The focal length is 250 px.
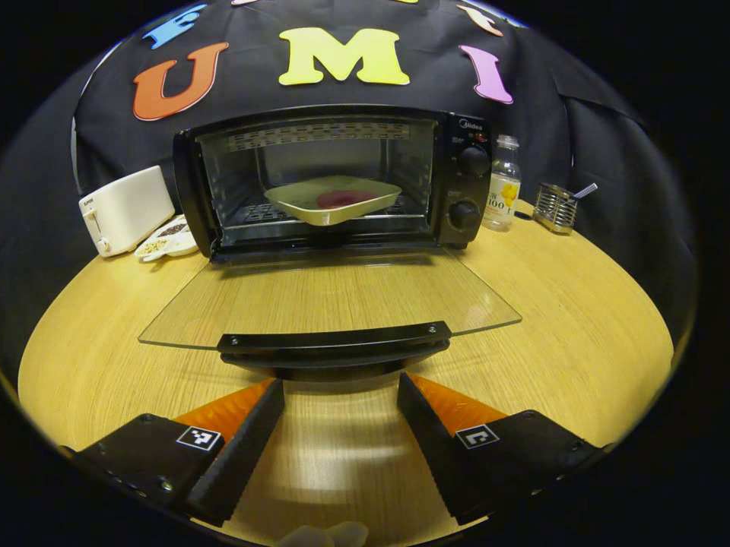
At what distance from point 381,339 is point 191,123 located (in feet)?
2.311

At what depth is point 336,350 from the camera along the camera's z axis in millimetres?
125

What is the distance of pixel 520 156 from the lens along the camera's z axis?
60.4 centimetres

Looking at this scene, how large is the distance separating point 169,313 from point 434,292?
0.290 meters

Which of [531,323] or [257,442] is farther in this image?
[531,323]

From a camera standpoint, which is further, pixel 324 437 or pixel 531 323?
pixel 531 323

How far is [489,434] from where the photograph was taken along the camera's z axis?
6.4 centimetres

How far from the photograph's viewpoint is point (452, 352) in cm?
17.5

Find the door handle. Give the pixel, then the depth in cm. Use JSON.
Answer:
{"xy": [332, 339], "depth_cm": 12.6}

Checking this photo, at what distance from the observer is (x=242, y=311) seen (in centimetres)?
21.2

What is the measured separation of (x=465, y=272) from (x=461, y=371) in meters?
0.145

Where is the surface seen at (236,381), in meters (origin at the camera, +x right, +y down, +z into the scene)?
(-0.095, 0.093, 0.147)

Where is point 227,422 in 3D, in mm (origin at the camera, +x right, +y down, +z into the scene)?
(-61, 77, 77)

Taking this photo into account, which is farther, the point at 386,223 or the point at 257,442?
the point at 386,223

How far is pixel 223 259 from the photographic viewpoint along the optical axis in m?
0.249

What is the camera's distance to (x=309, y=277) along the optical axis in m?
0.260

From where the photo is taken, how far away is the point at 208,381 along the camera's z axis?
0.143 m

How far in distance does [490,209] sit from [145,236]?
661mm
